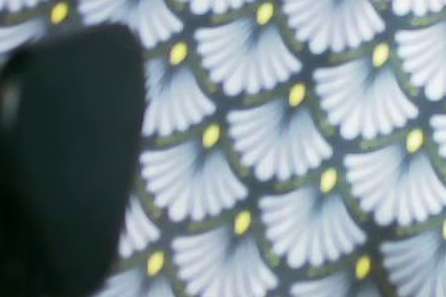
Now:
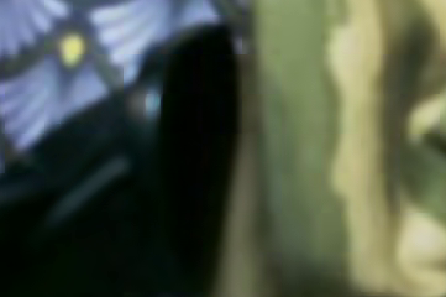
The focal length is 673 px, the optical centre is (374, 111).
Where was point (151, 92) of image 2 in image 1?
on the gripper
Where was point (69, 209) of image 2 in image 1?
on the gripper
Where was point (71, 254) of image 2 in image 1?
on the gripper
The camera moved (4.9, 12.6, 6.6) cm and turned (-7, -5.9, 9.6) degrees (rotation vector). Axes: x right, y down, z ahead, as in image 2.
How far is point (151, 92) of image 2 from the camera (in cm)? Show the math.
Same point in image 1: it moves with the camera, so can't triangulate
Depth ≈ 8.8 cm
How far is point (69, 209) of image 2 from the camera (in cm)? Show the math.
Same point in image 1: it moves with the camera, so can't triangulate
Depth ≈ 7.3 cm
